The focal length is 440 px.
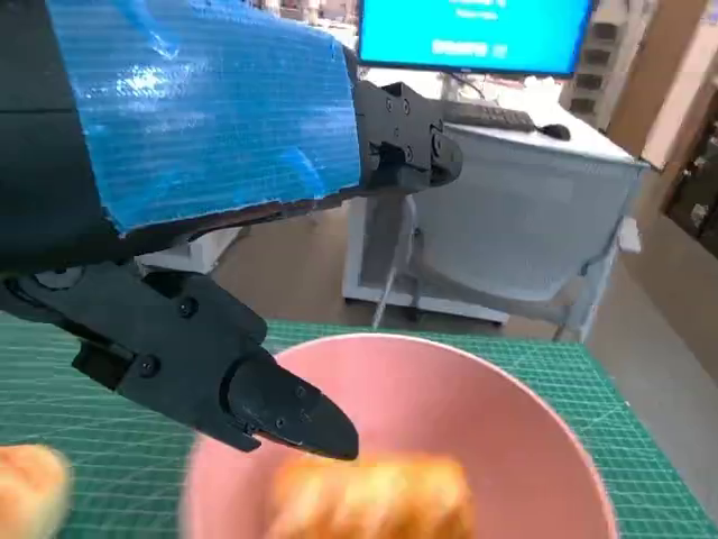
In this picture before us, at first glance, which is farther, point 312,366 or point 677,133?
point 677,133

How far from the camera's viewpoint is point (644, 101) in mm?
3429

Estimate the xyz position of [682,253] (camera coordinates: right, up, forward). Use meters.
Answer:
(1.828, 0.108, 2.449)

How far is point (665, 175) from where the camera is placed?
3.021 meters

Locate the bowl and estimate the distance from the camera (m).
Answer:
(493,405), 0.279 m

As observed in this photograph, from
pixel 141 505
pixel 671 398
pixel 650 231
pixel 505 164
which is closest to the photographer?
pixel 141 505

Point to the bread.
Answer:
[376, 499]

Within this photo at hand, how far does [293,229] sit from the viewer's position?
2052 millimetres

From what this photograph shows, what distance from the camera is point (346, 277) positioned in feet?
5.136

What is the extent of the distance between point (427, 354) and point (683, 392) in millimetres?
1625

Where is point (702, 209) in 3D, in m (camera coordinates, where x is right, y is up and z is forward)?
(1.919, 0.350, 2.420)

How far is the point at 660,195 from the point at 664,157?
384 millimetres

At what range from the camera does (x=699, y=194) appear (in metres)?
2.451

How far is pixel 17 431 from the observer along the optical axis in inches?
12.14

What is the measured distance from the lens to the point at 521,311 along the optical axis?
1.067m

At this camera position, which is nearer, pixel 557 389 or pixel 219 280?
pixel 557 389

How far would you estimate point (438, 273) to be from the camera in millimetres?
1061

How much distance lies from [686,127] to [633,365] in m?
2.247

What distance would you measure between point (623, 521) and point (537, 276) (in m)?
0.748
